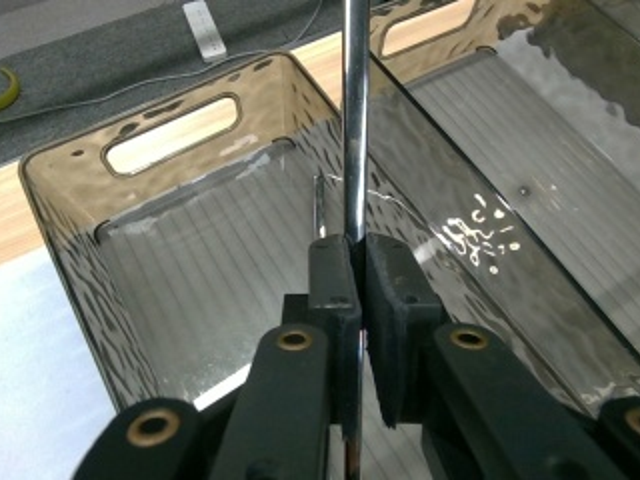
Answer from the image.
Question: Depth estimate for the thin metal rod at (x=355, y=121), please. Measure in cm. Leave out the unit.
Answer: 9

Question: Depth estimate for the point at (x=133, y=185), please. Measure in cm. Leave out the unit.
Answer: 27

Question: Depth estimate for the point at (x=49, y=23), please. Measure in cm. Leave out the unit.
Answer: 135

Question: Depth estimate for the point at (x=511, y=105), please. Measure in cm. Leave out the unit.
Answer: 34

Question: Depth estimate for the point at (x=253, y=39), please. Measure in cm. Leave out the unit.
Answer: 130

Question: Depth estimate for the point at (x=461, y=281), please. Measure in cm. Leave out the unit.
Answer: 20

